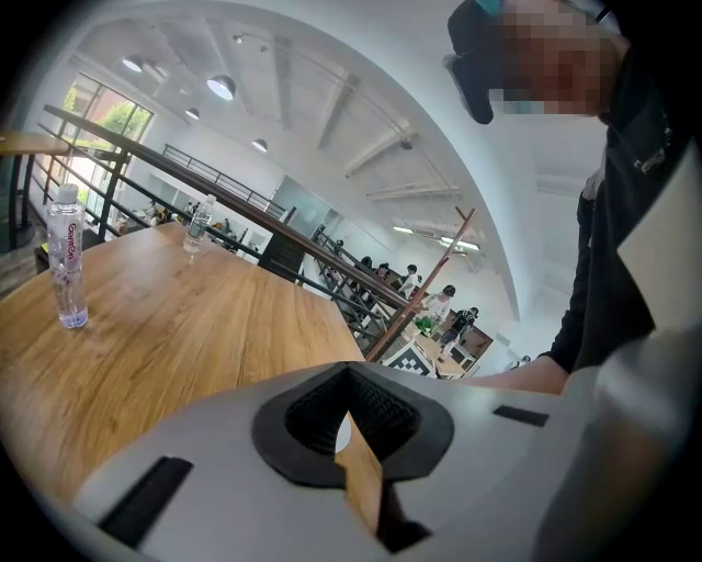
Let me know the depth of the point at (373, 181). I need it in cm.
Maybe 470.8 centimetres.

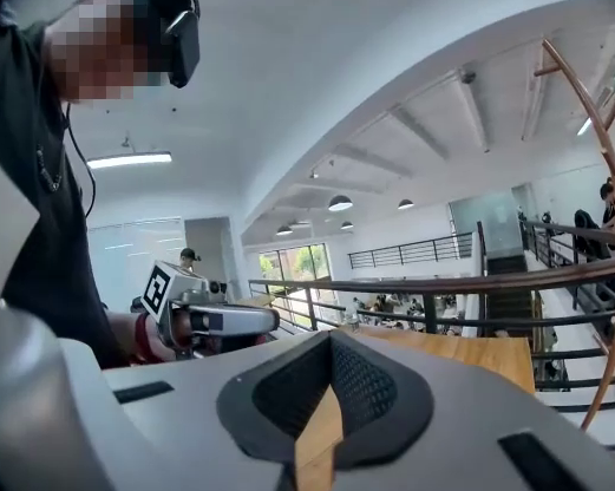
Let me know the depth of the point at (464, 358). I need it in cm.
Maybe 42.3 centimetres.

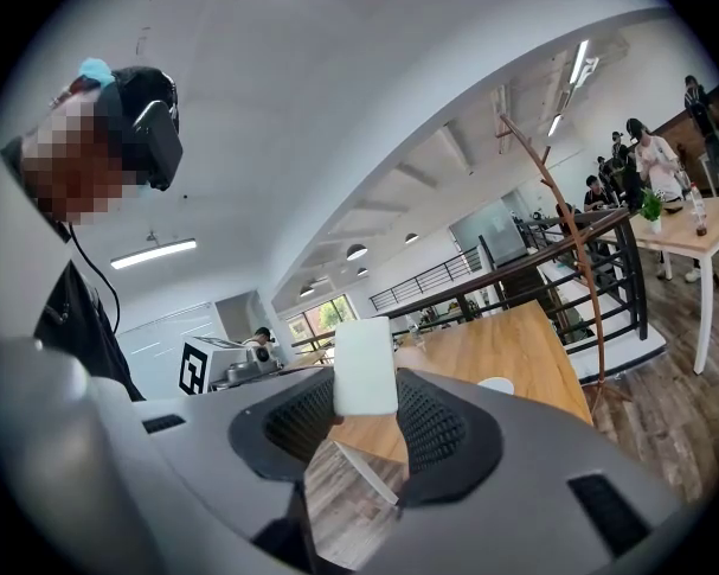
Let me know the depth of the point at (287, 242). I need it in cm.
Maybe 234.5 centimetres.

